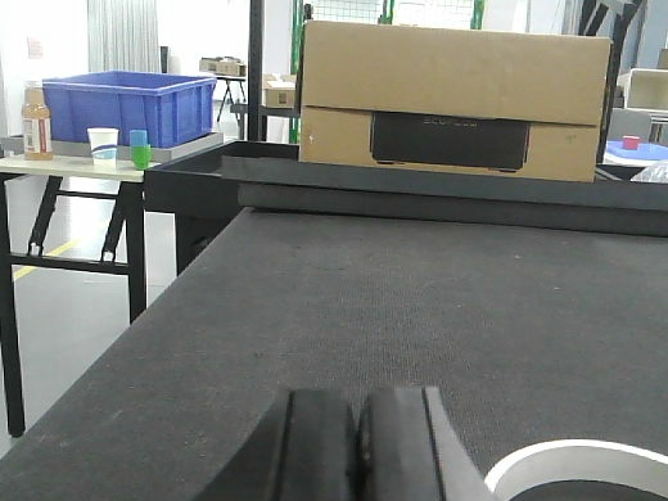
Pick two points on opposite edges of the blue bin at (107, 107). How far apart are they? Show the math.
True size: about 42.5 cm
Edge pixels: (45, 103), (212, 114)
Size in the image = sqrt((212 - 45)^2 + (114 - 103)^2) = 167 px
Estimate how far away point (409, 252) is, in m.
0.83
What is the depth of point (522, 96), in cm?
98.0
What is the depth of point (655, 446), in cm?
42.2
